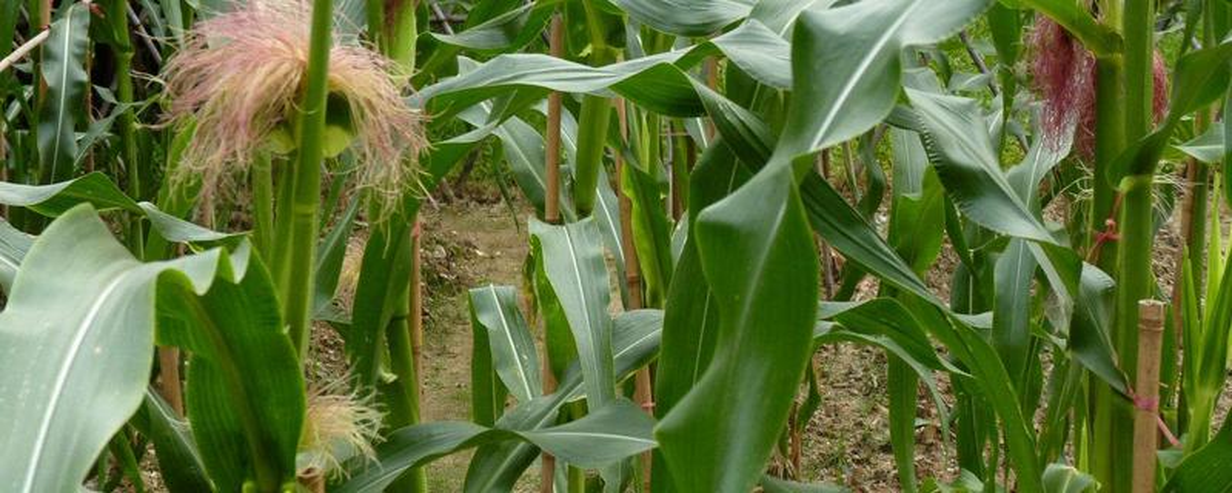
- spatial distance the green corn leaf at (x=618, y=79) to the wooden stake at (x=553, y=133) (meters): 0.77
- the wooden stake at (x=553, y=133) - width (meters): 0.02
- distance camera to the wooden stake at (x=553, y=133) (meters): 3.98
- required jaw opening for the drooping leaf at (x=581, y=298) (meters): 0.09
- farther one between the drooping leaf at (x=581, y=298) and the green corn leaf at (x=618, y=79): drooping leaf
